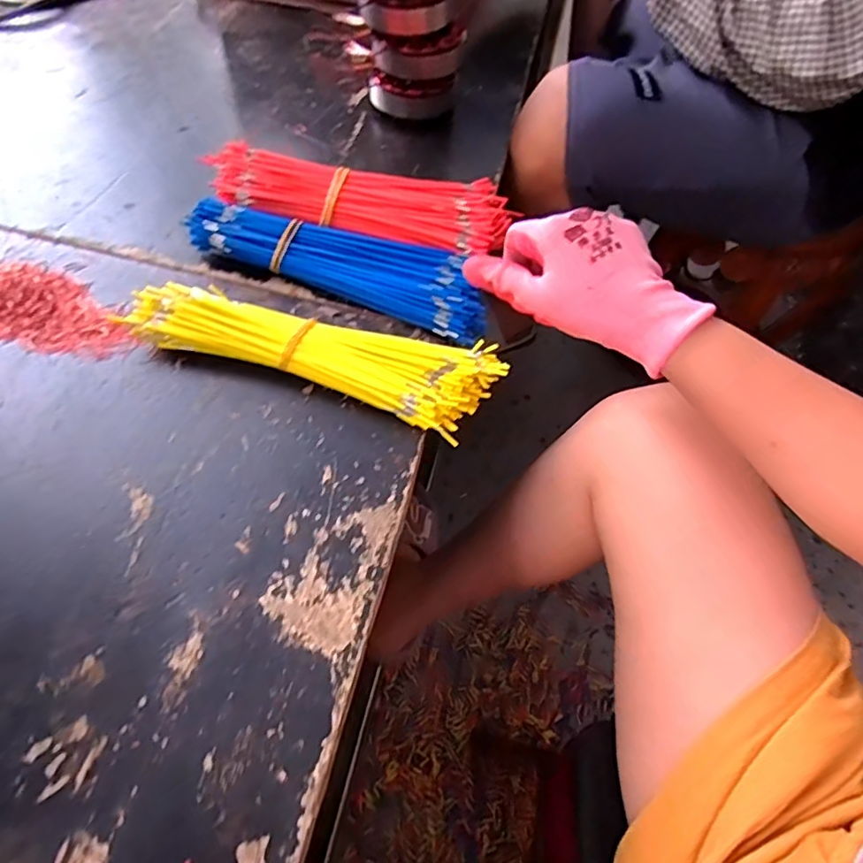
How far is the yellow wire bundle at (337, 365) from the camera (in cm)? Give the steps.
Opposite edges: (146, 286), (484, 399)
Actual span ~ 25.9 cm
Span in the image = sqrt((484 - 146)**2 + (399 - 286)**2) = 356 px
Focal length ~ 560 px
Distance from the camera = focal length * actual span / span in the image = 560 * 25.9 / 356 = 40.7 cm
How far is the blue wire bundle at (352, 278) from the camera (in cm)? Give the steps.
Opposite edges: (192, 210), (485, 314)
Actual span ~ 25.3 cm
Span in the image = sqrt((485 - 192)**2 + (314 - 210)**2) = 311 px
Distance from the camera = focal length * actual span / span in the image = 560 * 25.3 / 311 = 45.6 cm
